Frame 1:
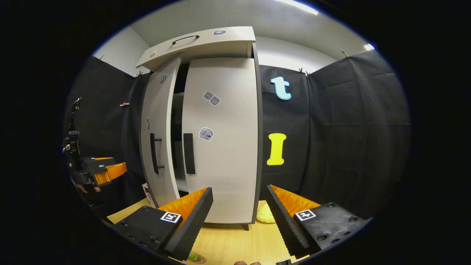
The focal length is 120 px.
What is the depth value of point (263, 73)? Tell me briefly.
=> Approximately 1.03 m.
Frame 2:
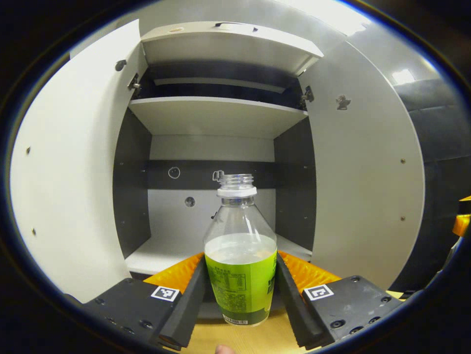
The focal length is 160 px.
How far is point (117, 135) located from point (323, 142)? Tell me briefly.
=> Straight line: 0.47 m.
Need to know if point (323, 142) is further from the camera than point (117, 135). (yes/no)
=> yes
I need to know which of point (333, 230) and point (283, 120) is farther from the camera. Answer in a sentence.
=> Point (283, 120) is farther.
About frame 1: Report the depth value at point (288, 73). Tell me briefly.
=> About 1.05 m from the camera.
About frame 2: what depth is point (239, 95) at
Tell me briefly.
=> Looks like 0.57 m.
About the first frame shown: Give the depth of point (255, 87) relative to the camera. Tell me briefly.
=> Roughly 0.38 m.
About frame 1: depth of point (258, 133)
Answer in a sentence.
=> It's roughly 0.39 m from the lens.
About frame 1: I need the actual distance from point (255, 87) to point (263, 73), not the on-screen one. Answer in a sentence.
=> The distance is about 0.86 m.
